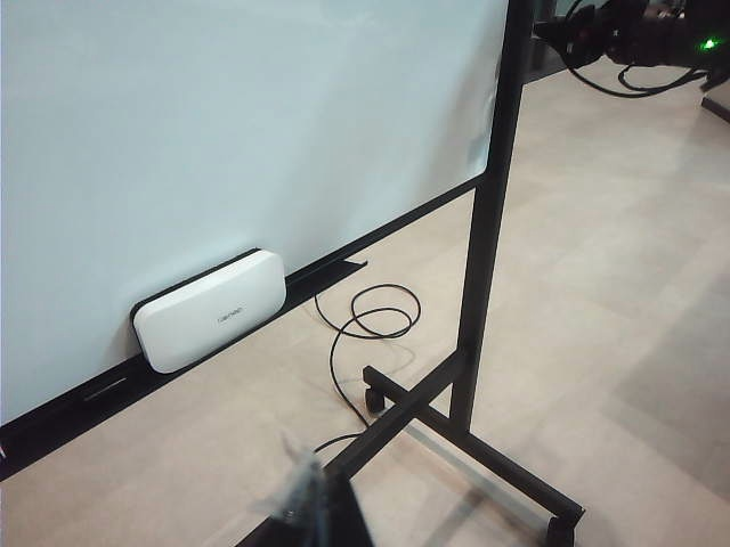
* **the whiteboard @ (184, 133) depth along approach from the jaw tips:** 30.3cm
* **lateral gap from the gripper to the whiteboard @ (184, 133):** left 12.8cm
